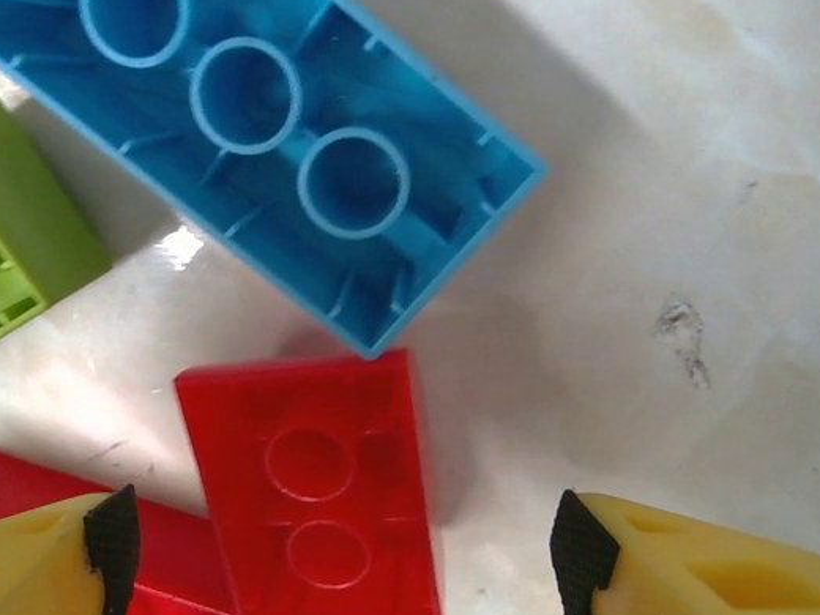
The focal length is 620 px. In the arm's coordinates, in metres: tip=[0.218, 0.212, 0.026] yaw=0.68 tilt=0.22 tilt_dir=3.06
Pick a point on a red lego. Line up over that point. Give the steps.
Red lego: pixel (316, 497)
Going straight down, the gripper lands at: (343, 524)
Gap right in the picture ≈ -0.004 m
Gap up in the picture ≈ 0.007 m
Picture right, in the arm's axes = (cos(yaw), sin(yaw)) = (cos(0.68), sin(0.68)) = (0.778, 0.629)
Picture up, in the arm's axes = (-sin(yaw), cos(yaw)) = (-0.629, 0.778)
Move = gap right × picture right + gap up × picture up = -0.004 × (0.778, 0.629) + 0.007 × (-0.629, 0.778) = (-0.008, 0.003) m
Target = tip + move = (0.218, 0.212) + (-0.008, 0.003) = (0.210, 0.215) m
Distance to move = √((-0.008)² + 0.003²) = 0.009 m
Lined up already (within 0.02 m)? 0.009 < 0.02, so yes
